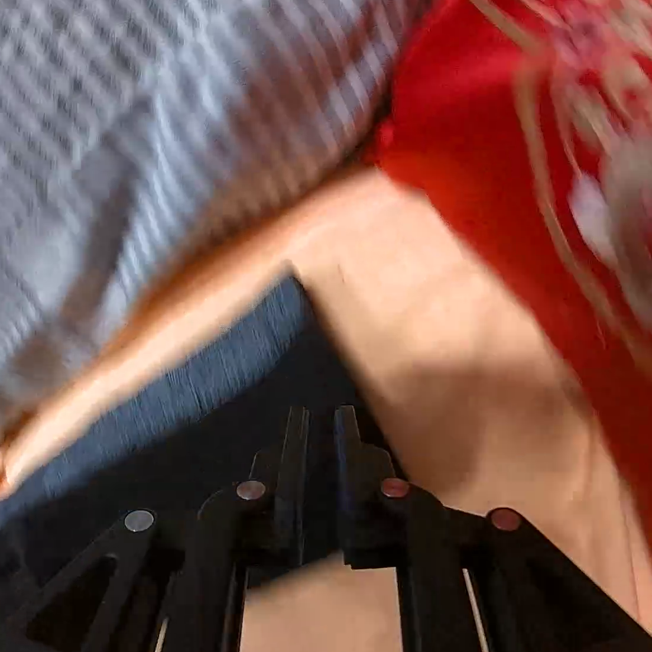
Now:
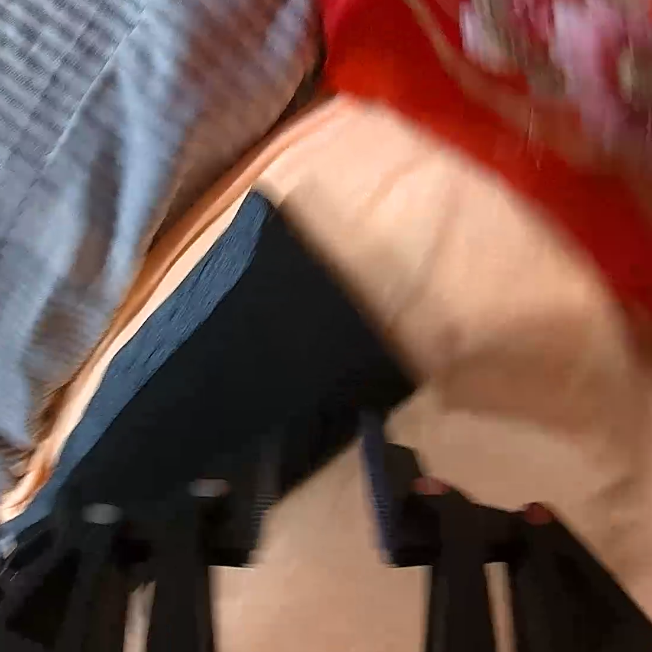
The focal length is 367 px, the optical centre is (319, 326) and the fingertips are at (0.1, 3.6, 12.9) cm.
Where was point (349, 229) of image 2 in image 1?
[377, 340]
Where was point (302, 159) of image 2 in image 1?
[332, 242]
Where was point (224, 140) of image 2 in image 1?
[254, 200]
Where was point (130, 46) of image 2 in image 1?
[176, 70]
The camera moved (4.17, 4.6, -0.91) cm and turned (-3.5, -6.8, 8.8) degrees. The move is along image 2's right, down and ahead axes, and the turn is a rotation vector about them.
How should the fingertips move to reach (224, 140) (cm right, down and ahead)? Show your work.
Match in image 1: (254, 200)
Lens distortion: too large to triangulate
Depth by eye ≈ 24.3 cm
Right of the camera ≈ -7.1 cm
Down from the camera ≈ -13.9 cm
From the fingertips = (right, down, depth) - fingertips = (-7.1, -13.9, 24.3) - (0.1, 3.6, 12.9) = (-7.2, -17.5, 11.4) cm
If I closed now, would that point be between the fingertips? no
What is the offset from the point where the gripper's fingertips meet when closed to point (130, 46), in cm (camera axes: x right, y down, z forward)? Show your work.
Match in image 1: (176, 70)
Lens distortion: too large to triangulate
Depth by eye ≈ 16.1 cm
Right of the camera ≈ -12.3 cm
Down from the camera ≈ -18.1 cm
From the fingertips = (right, down, depth) - fingertips = (-12.3, -18.1, 16.1) - (0.1, 3.6, 12.9) = (-12.4, -21.7, 3.2) cm
If I closed now, would that point be between the fingertips? no
